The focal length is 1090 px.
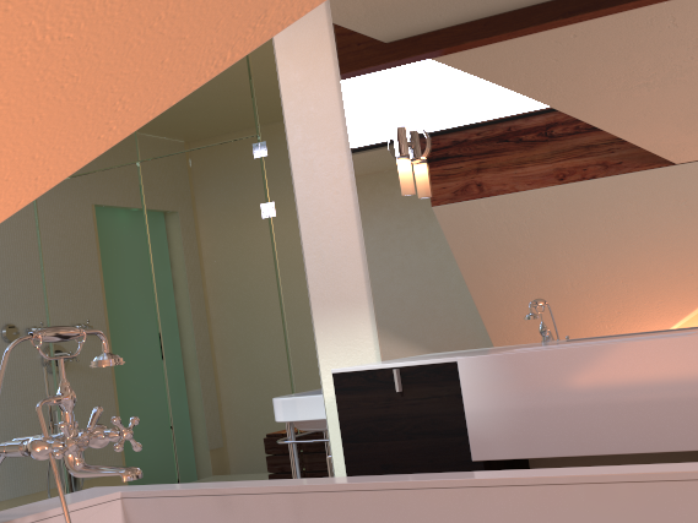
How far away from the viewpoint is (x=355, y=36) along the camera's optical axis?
11.5ft

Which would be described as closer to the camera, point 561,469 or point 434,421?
point 561,469

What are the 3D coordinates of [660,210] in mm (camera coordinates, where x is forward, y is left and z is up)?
(3055, -858, 142)

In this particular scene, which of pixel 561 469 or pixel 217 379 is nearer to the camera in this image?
pixel 561 469

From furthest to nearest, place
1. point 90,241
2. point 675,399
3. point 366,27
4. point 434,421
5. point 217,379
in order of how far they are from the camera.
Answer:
point 90,241, point 217,379, point 366,27, point 434,421, point 675,399

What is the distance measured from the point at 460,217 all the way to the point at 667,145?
63 centimetres

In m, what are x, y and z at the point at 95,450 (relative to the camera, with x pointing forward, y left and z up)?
(5.30, 1.25, -0.93)

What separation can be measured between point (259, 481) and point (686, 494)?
2.84ft

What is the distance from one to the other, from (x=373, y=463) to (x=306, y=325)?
176 cm

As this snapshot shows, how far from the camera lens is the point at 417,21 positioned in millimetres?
3408

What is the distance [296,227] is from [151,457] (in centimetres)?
135

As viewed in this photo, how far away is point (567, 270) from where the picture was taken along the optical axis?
3.17 meters

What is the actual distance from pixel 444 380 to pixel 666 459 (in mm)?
670

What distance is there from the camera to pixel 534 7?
3241 millimetres

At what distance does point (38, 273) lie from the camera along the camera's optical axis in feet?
17.9

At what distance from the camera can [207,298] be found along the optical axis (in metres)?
4.99

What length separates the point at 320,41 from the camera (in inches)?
141

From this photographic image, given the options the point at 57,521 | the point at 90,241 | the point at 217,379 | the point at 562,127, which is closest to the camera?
the point at 57,521

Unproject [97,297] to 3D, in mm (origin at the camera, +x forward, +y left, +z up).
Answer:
(5288, 1237, -175)

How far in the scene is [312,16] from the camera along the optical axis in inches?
141

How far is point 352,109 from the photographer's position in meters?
3.49

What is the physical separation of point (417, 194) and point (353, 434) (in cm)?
79
